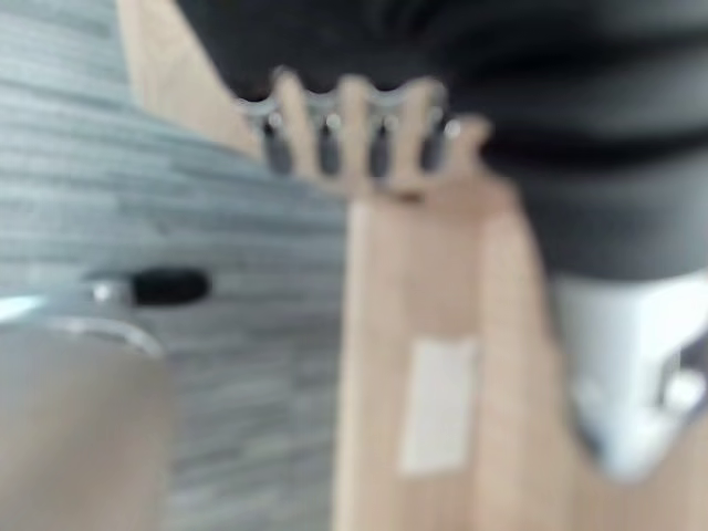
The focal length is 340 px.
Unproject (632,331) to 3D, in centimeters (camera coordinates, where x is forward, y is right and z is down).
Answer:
(8.8, 6.9, 1.2)

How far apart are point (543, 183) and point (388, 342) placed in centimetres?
50.4

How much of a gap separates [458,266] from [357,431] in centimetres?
33.1

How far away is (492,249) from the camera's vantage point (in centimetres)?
60.4

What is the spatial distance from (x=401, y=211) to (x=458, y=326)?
22.5cm

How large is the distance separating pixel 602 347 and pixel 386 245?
0.471 metres

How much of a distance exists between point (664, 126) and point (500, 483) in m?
0.659

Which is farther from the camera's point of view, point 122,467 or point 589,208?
point 122,467

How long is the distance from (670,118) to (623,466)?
0.130m

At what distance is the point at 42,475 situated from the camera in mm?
102

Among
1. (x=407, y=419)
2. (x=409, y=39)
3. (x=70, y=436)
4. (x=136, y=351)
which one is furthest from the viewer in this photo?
(x=407, y=419)

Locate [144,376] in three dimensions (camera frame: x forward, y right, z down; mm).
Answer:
(173, -108, 45)

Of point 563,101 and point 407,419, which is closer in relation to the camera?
point 563,101

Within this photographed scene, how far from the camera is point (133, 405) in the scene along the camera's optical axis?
151 millimetres

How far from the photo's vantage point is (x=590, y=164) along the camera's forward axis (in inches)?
3.19

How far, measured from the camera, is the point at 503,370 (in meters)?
0.583

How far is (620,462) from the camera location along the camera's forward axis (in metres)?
0.133

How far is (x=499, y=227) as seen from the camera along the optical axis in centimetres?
59.4

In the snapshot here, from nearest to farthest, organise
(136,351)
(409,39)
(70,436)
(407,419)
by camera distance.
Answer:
(409,39)
(70,436)
(136,351)
(407,419)

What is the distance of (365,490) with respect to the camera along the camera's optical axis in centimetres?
55.2

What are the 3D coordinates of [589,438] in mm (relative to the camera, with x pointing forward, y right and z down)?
(127, 84, 56)

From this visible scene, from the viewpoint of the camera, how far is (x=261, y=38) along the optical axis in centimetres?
7.6

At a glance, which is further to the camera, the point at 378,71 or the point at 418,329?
the point at 418,329
